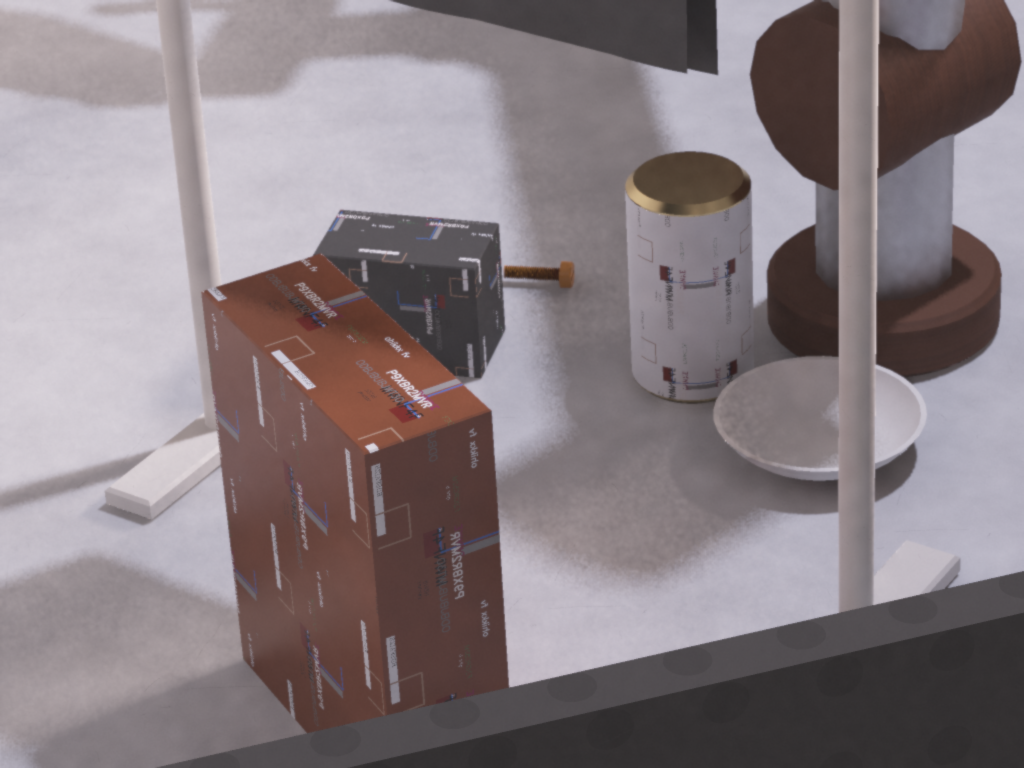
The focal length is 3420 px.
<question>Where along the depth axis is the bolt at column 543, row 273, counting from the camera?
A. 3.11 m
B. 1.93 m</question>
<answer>B</answer>
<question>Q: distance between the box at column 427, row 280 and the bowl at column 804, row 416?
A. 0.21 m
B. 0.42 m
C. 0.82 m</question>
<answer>A</answer>
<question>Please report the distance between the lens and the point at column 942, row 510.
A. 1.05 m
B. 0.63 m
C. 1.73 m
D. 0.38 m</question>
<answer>C</answer>
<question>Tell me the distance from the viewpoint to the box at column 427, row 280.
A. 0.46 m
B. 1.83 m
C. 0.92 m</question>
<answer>B</answer>
